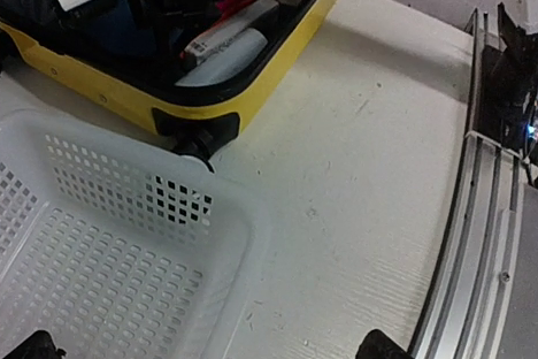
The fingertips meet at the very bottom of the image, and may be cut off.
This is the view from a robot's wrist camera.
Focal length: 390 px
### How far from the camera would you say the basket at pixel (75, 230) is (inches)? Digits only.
14.8

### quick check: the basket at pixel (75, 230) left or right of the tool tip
left

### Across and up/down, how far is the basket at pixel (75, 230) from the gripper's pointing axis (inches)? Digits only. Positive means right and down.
(-5.4, 5.6)

